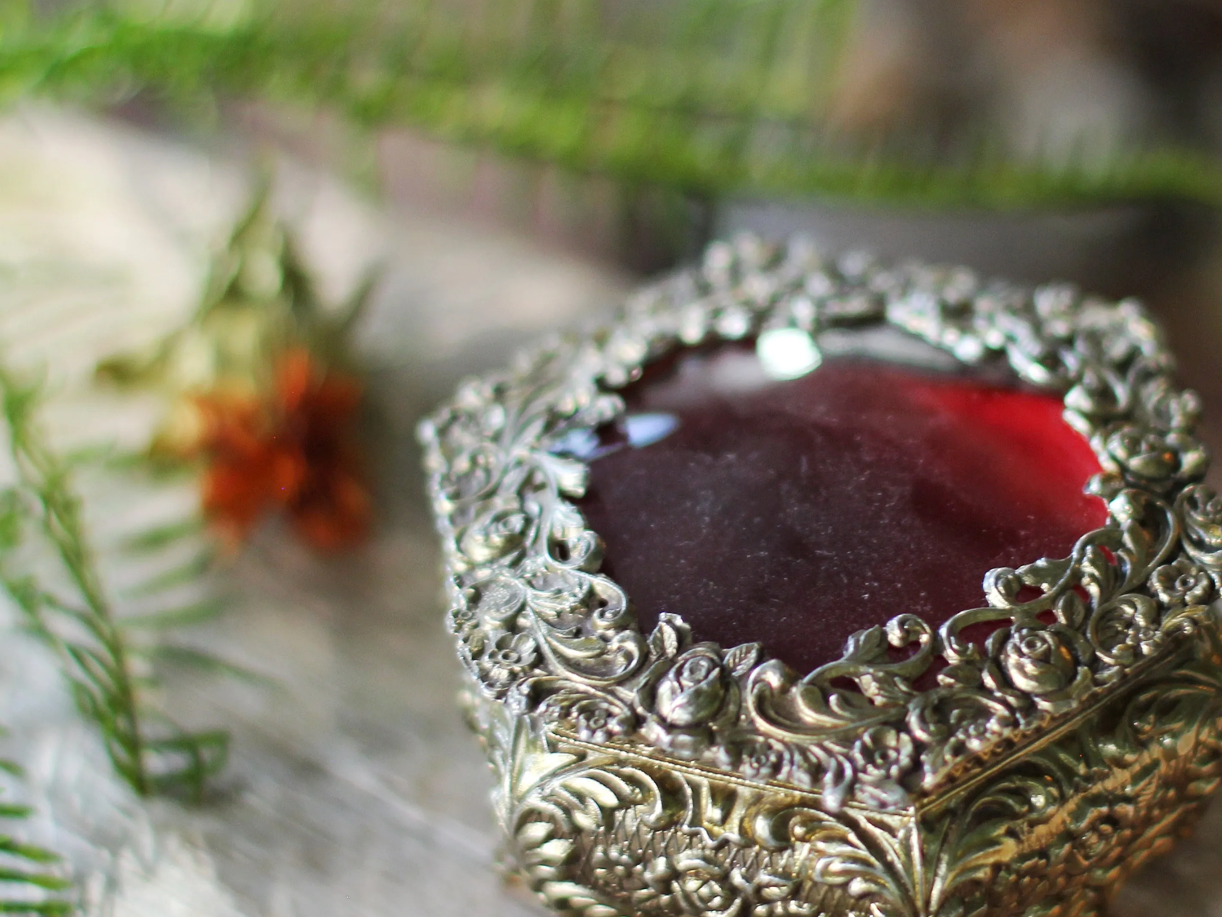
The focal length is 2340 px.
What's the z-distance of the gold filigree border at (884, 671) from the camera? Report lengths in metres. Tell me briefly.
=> 0.239 m.
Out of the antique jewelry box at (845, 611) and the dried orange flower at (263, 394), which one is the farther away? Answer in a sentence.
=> The dried orange flower is farther.
